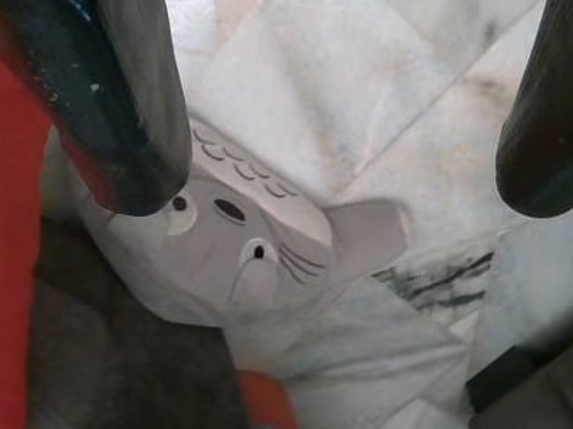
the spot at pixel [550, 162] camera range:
8.4 cm.
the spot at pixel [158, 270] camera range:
64.5 cm.
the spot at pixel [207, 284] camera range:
66.7 cm.
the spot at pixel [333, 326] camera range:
95.8 cm.
